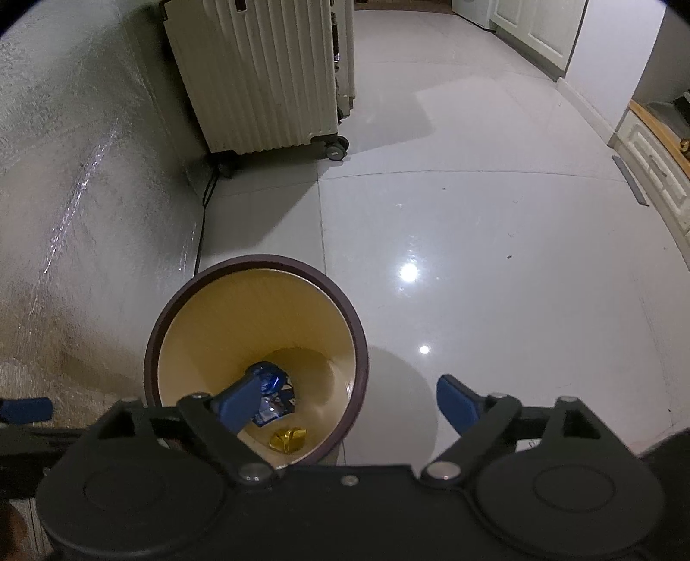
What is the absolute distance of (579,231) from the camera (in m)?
0.690

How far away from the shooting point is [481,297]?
61.7 cm

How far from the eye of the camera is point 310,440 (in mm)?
499

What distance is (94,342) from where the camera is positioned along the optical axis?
12.15 inches

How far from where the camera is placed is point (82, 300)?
0.291 meters

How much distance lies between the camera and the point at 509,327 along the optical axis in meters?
0.587

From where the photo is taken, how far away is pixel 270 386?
50.2 centimetres

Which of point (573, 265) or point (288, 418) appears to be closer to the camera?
point (288, 418)

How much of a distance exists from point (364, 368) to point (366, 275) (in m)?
0.367

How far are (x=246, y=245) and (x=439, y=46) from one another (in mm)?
1522

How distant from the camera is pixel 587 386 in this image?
51.9 cm

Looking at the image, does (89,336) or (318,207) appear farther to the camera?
(318,207)

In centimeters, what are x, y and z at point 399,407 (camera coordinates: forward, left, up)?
(53.3, -8.2, -18.7)

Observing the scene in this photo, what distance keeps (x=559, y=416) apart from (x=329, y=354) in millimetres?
484

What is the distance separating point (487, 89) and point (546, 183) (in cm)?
57.6

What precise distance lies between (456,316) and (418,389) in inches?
6.37

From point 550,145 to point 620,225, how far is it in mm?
368

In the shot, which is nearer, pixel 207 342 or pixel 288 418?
pixel 207 342

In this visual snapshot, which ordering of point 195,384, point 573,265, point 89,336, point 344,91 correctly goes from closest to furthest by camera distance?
point 89,336 < point 195,384 < point 573,265 < point 344,91

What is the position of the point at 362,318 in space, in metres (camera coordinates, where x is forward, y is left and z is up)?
(0.608, -0.020, -0.035)

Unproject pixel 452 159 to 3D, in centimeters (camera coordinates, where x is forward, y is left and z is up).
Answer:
(80.5, -28.1, 39.4)

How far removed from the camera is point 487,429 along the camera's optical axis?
0.072 m

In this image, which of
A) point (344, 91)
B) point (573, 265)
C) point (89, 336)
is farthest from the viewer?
point (344, 91)
